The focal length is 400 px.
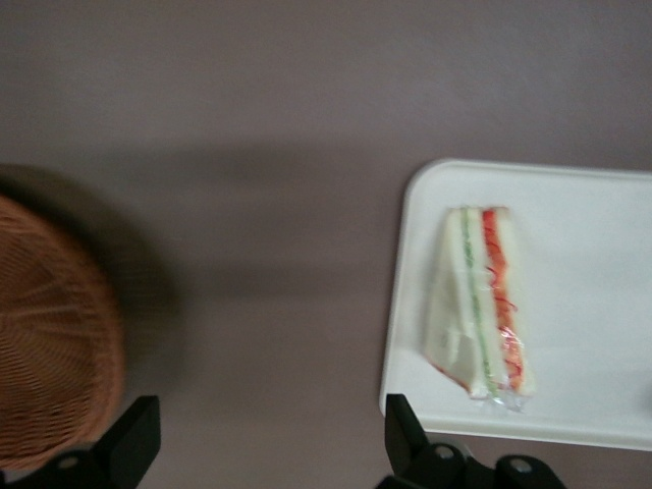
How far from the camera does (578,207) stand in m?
0.32

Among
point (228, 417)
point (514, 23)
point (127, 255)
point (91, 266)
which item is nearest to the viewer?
point (514, 23)

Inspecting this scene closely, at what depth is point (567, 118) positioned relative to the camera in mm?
302

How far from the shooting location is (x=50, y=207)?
0.35 meters

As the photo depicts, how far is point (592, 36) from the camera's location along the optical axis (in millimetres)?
285

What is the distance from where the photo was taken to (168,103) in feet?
1.03

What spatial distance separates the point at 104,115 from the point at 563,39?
1.178 feet

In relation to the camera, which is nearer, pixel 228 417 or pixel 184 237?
pixel 184 237

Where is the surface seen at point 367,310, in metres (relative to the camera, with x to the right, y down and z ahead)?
(0.035, 0.055, 0.360)

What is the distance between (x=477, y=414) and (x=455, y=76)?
0.31 metres

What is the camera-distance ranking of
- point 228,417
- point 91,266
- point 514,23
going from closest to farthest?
1. point 514,23
2. point 91,266
3. point 228,417

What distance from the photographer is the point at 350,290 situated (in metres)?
0.35

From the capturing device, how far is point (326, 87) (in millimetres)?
305

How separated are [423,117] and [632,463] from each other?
39.8 centimetres

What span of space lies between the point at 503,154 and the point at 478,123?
3.2 centimetres

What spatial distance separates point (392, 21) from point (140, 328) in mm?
346

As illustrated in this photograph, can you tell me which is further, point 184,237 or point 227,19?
point 184,237

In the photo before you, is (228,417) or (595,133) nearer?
(595,133)

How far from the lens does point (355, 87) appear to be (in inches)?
11.95

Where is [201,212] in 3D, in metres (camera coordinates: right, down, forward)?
(-0.110, -0.032, 0.341)

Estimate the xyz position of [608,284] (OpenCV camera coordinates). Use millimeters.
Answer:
(242, 30, 339)

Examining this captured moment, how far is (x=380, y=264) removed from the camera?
1.134 feet

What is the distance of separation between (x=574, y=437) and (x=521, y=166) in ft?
0.91
